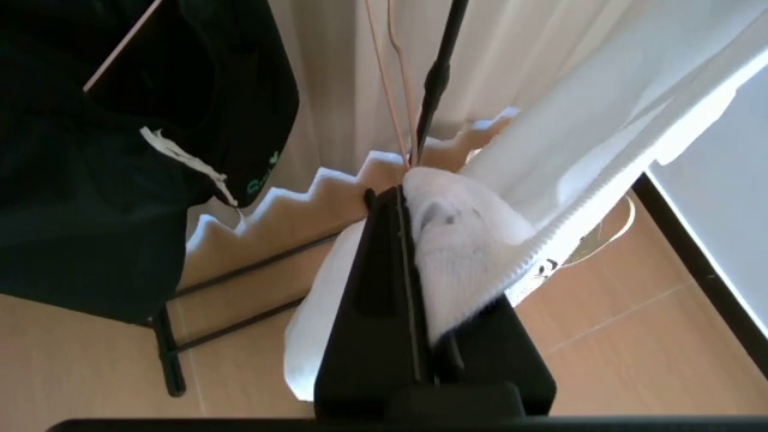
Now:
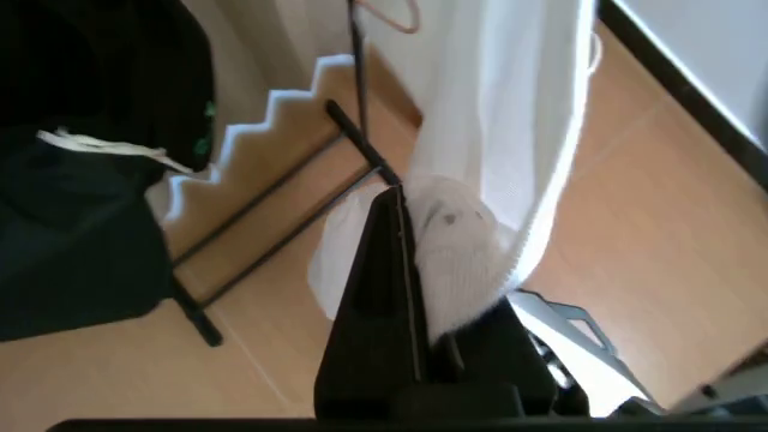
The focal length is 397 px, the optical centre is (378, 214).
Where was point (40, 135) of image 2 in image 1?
[142, 129]
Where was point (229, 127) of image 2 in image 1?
[273, 189]
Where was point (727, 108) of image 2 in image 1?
[750, 307]
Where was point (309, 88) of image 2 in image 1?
[355, 173]
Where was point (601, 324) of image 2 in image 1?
out of view
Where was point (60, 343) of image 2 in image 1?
[23, 342]
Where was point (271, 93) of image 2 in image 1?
[321, 169]
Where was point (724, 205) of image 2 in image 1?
[741, 410]
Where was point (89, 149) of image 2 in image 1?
[170, 154]
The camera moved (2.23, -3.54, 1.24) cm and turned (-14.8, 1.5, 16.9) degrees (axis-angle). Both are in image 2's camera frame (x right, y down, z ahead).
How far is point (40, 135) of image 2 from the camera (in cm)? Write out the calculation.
In image 1: (142, 129)
Lens distortion: small
With the camera's turn undone = (142, 129) rotated by (14.8, -1.5, -16.9) degrees = (79, 96)
Disparity in x = 79 − 40 = 39 px
Pixels from centre = 79 − 378 = -299 px
Depth = (focal length × move right − pixels from centre × move ahead) ÷ disparity = (397 × 2.23 − (-299) × 1.24) ÷ 39 = (885.31 − (-370.76)) ÷ 39 = 1256.07 ÷ 39 = 32.2 cm
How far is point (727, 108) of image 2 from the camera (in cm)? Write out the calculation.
In image 1: (750, 307)
Lens distortion: too large to triangulate
Depth ≈ 125.9 cm
